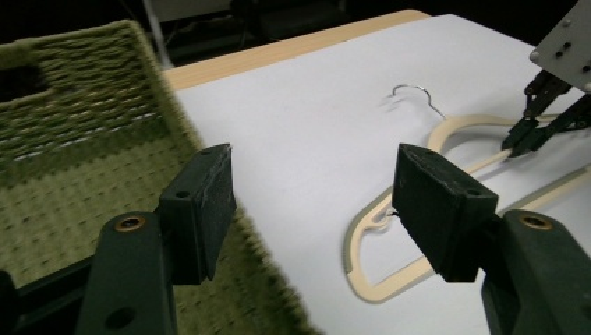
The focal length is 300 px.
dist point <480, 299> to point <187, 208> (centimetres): 25.5
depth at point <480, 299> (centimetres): 23.6
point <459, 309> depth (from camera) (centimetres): 23.1
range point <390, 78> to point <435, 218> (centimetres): 41.0
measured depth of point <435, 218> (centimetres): 8.4
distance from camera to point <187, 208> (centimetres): 7.2
